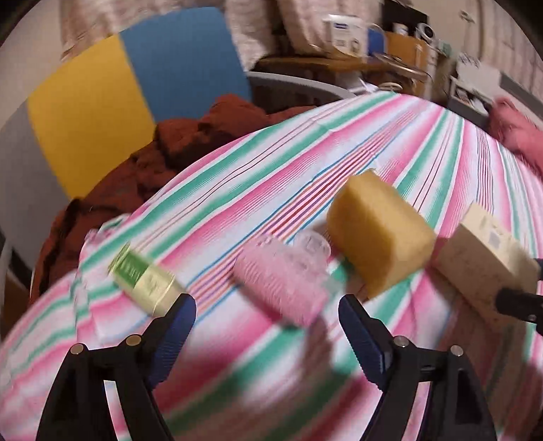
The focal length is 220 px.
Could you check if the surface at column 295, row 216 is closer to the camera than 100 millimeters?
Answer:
No
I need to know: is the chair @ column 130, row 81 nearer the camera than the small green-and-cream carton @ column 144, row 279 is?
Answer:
No
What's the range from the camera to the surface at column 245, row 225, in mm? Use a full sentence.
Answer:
The depth of the surface at column 245, row 225 is 189 millimeters.
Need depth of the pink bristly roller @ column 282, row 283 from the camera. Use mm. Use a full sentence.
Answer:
The pink bristly roller @ column 282, row 283 is at a depth of 117 millimeters.
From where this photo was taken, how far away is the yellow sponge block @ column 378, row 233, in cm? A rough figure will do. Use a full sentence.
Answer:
In this image, the depth of the yellow sponge block @ column 378, row 233 is roughly 12 centimeters.
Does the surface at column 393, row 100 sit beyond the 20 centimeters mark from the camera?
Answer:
Yes
